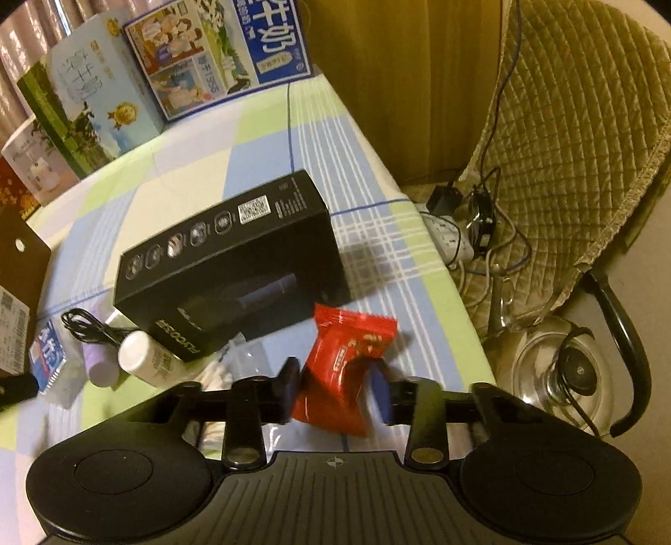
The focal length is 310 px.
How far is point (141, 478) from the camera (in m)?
0.043
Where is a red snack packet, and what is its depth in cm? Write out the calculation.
Pixel: (350, 337)
Endpoints: (331, 430), (357, 312)
Size in the image = sqrt((357 - 331)^2 + (430 - 312)^2) = 121 px
Real size ≈ 5.7 cm
Distance from the camera = focal length * real size / size in the image = 310 * 5.7 / 121 = 14.6 cm
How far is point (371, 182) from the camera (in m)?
0.267
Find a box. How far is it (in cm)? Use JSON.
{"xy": [250, 266], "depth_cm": 15.6}
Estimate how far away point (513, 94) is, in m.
0.470
